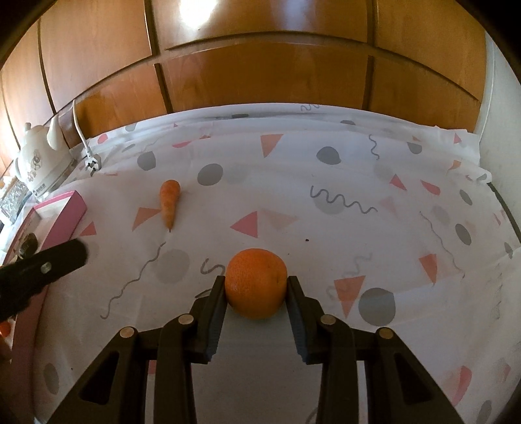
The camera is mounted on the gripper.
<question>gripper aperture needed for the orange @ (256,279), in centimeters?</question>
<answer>about 3.3 cm</answer>
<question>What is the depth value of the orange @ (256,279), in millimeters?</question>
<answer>about 99 mm</answer>
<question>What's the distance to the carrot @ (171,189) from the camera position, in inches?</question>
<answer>about 7.3 in</answer>
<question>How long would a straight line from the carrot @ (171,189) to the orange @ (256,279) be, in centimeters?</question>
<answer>about 13.6 cm</answer>
